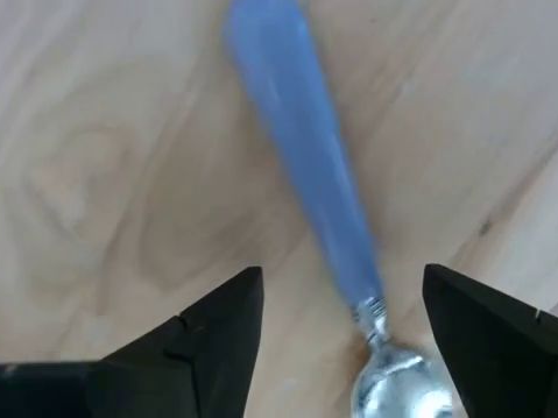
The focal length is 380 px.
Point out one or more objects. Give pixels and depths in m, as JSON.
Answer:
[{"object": "blue-handled spoon", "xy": [320, 232], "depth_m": 0.112}]

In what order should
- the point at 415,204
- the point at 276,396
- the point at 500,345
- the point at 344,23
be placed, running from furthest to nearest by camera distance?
1. the point at 276,396
2. the point at 415,204
3. the point at 344,23
4. the point at 500,345

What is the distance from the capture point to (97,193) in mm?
111

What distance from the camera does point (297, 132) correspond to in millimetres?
99

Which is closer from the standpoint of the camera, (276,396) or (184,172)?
(184,172)

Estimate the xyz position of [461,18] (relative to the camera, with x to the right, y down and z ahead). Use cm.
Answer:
(4.8, -5.0, 9.5)

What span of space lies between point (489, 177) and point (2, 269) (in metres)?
0.152

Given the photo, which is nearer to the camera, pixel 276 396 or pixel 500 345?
pixel 500 345

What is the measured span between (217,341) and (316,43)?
0.244 ft

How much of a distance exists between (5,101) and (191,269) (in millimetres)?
66

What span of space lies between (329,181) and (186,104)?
43 millimetres

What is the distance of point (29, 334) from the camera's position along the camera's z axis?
12.9cm

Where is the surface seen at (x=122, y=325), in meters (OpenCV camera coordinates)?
(-0.052, 0.039, 0.129)

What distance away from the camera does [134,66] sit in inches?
3.81

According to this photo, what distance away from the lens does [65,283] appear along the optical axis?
0.122 meters

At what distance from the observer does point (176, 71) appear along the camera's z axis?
0.314 ft

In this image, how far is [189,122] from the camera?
0.334 feet

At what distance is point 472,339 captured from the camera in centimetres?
7.7
